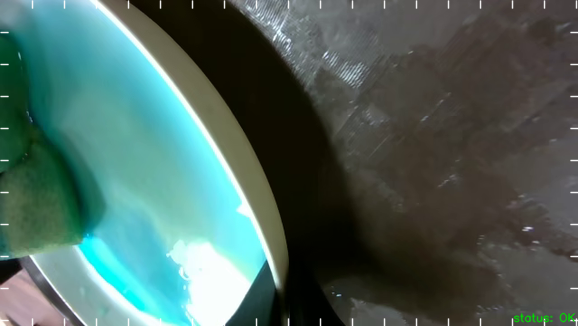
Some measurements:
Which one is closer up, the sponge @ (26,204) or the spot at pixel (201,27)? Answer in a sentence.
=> Of the sponge @ (26,204) and the spot at pixel (201,27), the shallower in depth is the spot at pixel (201,27).
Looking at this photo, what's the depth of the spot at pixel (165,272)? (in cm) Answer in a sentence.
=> The spot at pixel (165,272) is at a depth of 13.0 cm.
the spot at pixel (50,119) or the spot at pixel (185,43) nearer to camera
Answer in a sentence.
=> In this photo, of the spot at pixel (50,119) and the spot at pixel (185,43), the one closer to the camera is the spot at pixel (185,43).
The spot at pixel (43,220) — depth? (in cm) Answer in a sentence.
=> In this image, the depth of the spot at pixel (43,220) is roughly 13.4 cm.
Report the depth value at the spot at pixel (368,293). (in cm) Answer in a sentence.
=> The estimated depth of the spot at pixel (368,293) from the camera is 8.5 cm.
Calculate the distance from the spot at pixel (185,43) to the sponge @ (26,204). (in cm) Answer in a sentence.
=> The distance of the spot at pixel (185,43) from the sponge @ (26,204) is about 11.2 cm.
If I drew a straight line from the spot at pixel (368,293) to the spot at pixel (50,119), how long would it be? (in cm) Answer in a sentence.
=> From the spot at pixel (368,293) to the spot at pixel (50,119) it is 14.4 cm.
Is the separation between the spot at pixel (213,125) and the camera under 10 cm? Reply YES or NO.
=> YES.
